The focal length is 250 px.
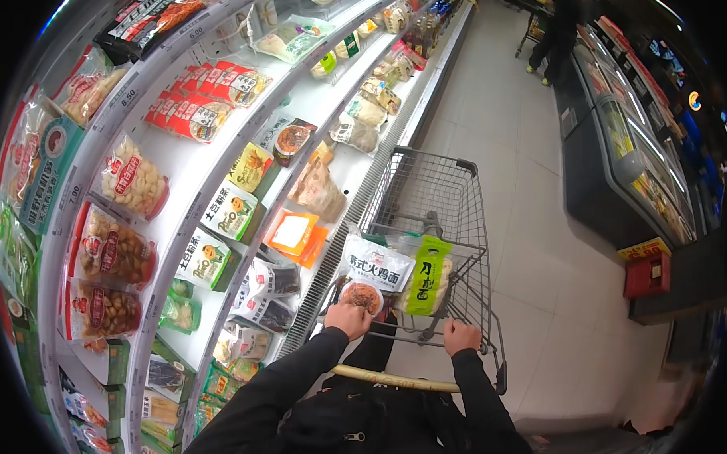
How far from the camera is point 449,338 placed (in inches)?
20.68

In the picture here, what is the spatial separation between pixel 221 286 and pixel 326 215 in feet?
1.783

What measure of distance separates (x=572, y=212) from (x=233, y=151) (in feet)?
11.105

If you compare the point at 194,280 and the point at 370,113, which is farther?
the point at 370,113

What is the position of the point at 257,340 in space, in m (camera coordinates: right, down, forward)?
(-0.425, 0.453, 0.839)

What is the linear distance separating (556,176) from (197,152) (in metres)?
2.408

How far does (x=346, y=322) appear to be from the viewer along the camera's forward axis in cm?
53.2

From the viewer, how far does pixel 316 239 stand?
911 millimetres

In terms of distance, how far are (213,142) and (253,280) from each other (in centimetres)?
54.7

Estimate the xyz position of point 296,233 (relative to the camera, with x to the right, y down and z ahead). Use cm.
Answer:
(-25.0, 2.3, 89.0)

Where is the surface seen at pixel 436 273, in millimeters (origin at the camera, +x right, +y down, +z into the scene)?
(202, 130, 656)

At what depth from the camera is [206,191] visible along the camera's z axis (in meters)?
0.428

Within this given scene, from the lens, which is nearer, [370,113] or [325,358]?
[325,358]

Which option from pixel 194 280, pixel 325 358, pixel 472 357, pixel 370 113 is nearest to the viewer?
pixel 325 358

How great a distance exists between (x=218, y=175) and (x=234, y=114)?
15.1cm

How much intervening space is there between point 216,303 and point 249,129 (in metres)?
0.511

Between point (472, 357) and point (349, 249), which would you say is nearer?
point (472, 357)

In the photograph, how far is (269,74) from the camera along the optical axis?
0.512 meters

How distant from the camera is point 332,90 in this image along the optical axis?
0.903 metres

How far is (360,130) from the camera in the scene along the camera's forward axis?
1.127 metres

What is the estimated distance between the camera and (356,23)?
0.621 m

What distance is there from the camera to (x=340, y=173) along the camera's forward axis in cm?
118.4

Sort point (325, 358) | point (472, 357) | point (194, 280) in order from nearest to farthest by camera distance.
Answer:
point (325, 358) < point (472, 357) < point (194, 280)
